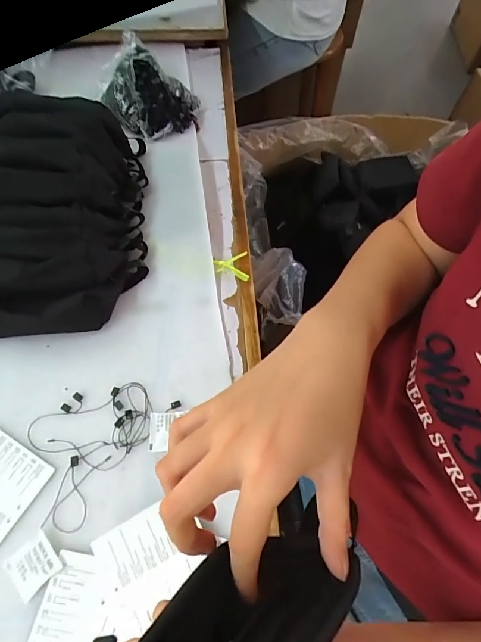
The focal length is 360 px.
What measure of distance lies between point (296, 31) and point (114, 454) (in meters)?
0.93

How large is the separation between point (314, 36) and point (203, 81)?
13.51 inches

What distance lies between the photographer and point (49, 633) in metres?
0.30

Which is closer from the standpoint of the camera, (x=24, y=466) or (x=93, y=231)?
(x=24, y=466)

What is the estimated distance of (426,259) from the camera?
30.3cm

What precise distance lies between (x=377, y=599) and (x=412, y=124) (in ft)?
3.41

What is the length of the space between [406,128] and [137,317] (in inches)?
35.98

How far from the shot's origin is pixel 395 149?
0.98 meters

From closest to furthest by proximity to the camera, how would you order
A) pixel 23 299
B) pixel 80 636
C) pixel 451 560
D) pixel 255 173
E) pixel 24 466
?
pixel 451 560 < pixel 80 636 < pixel 24 466 < pixel 23 299 < pixel 255 173

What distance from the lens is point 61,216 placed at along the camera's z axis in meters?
0.41

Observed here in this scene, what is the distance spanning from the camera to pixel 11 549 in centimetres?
33.1

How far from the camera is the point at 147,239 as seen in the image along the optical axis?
19.17 inches

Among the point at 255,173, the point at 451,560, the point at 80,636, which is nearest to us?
the point at 451,560

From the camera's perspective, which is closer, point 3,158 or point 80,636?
point 80,636

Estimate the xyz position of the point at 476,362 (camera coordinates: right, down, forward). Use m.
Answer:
(0.139, 0.024, 0.212)

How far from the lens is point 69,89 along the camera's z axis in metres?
0.67

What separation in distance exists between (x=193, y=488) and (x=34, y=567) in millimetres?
253

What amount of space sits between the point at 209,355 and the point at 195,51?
64.0cm

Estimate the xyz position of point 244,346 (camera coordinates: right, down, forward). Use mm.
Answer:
(5, 31, 433)

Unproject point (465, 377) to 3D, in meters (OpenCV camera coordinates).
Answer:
(0.136, 0.034, 0.217)

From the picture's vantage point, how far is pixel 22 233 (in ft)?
1.35

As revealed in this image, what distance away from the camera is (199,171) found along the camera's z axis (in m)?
0.55

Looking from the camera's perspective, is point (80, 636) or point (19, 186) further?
point (19, 186)
